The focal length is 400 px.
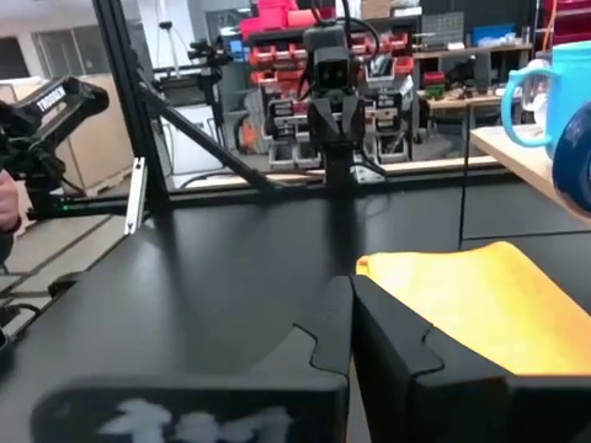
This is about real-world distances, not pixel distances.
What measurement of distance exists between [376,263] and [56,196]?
0.724m

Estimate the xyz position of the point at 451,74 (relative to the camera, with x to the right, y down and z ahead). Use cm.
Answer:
(102.6, -96.7, 254.4)

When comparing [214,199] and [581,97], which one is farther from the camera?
[214,199]

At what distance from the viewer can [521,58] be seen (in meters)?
3.250

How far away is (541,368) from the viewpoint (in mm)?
307

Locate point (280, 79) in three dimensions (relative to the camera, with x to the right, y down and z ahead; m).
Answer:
(-0.100, -0.963, 2.679)

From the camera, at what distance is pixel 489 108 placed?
8.588ft

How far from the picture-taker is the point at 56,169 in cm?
83.9

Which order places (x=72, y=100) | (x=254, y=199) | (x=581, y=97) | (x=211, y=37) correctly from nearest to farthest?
(x=581, y=97) < (x=254, y=199) < (x=72, y=100) < (x=211, y=37)

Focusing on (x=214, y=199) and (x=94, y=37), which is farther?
(x=94, y=37)

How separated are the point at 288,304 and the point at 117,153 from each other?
13.096 feet

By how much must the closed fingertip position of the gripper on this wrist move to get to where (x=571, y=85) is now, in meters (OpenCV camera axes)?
(0.188, -0.118, 0.170)

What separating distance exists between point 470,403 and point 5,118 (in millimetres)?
988

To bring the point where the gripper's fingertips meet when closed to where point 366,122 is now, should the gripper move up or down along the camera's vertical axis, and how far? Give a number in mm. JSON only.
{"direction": "up", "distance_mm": 161}

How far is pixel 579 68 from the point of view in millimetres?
274

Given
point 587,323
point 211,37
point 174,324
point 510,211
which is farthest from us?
point 211,37

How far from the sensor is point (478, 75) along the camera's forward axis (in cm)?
245.5

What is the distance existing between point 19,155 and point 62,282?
0.376 metres

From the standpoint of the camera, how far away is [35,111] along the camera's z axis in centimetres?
84.5

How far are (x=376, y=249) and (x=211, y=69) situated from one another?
3613 millimetres

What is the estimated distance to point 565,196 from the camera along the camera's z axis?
19.2cm

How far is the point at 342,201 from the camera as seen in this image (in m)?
0.721

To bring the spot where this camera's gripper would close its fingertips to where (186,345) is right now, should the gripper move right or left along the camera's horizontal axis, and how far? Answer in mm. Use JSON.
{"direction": "left", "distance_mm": 125}

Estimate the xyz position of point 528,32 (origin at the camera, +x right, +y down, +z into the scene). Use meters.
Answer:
(1.996, -1.616, 3.264)

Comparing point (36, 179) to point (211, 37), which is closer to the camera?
point (36, 179)

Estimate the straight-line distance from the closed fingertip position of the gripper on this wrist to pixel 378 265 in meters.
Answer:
0.371

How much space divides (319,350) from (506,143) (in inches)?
16.70
